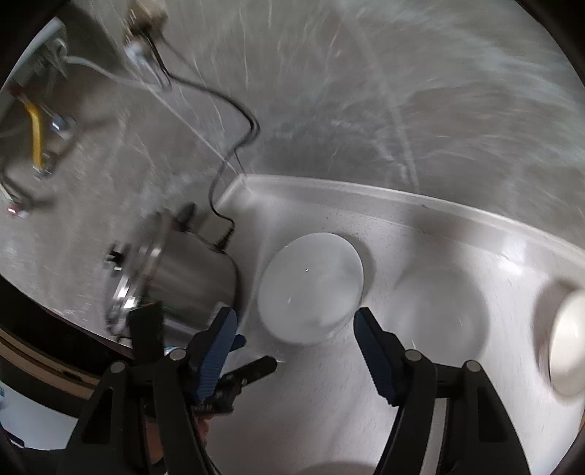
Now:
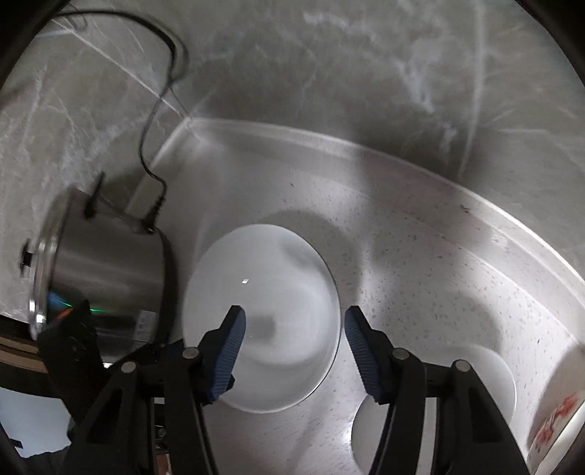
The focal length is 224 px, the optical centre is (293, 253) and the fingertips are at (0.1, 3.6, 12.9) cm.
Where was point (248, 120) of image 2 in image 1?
[294, 175]
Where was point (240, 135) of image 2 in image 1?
[286, 186]
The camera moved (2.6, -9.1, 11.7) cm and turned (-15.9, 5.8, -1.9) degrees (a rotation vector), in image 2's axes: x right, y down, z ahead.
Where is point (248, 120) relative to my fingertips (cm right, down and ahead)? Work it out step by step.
In image 1: (294, 175)
Lens distortion: too large to triangulate
Depth by eye ≈ 23.2 cm
Right of the camera ≈ -5.4 cm
Down from the camera ≈ -16.1 cm
Offset = (right, down, depth) − fingertips = (-5.4, -16.1, 23.2) − (0.1, 3.6, 12.9) = (-5.5, -19.7, 10.3) cm
Would the fingertips close on that exact spot? no
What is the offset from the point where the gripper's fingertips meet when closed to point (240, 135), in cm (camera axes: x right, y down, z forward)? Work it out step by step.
In image 1: (286, 186)
Lens distortion: too large to triangulate
Depth by eye ≈ 26.0 cm
Right of the camera ≈ -7.0 cm
Down from the camera ≈ -15.6 cm
Offset = (right, down, depth) − fingertips = (-7.0, -15.6, 26.0) − (0.1, 3.6, 12.9) = (-7.1, -19.2, 13.1) cm
Would the fingertips close on that exact spot? no
